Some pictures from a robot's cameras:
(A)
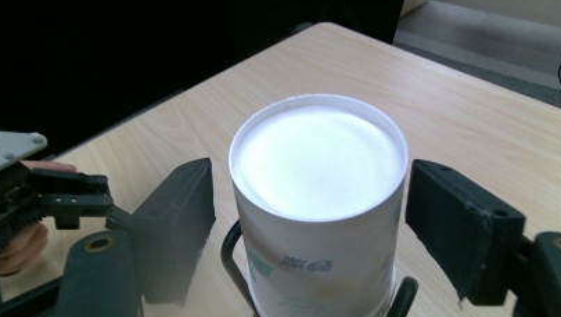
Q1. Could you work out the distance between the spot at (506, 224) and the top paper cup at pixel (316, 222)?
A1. 4.4 centimeters

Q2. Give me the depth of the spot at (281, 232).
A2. 9.1 centimeters

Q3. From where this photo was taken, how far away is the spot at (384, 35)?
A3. 140.9 centimeters

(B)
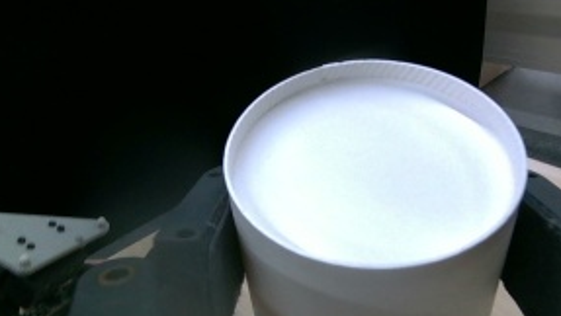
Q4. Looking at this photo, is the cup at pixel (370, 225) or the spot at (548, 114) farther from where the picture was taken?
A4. the spot at (548, 114)

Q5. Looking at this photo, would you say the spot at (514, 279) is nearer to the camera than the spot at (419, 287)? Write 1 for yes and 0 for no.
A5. 0

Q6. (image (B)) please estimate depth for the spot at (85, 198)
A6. 78.3 centimeters

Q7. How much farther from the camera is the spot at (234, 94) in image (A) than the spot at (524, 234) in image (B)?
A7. 37.6 centimeters

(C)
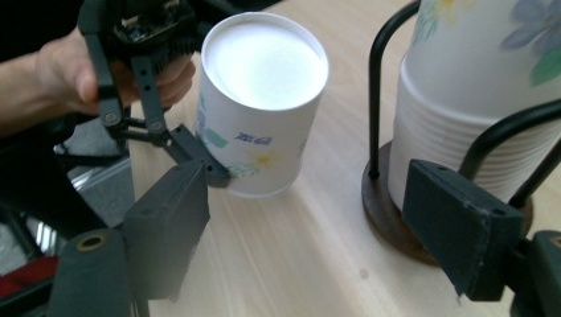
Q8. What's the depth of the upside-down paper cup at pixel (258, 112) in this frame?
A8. 11.4 centimeters

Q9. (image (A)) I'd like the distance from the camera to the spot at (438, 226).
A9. 8.5 centimeters

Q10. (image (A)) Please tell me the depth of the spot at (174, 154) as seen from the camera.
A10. 38.6 centimeters

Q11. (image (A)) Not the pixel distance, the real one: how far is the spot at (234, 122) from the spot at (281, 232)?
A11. 33.5 centimeters

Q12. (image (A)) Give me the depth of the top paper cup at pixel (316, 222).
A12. 8.4 centimeters

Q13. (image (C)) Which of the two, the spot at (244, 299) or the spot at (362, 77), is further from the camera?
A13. the spot at (362, 77)

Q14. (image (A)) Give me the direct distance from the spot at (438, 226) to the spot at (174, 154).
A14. 35.3 centimeters

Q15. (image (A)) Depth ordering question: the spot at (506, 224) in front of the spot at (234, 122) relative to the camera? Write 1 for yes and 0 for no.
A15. 1

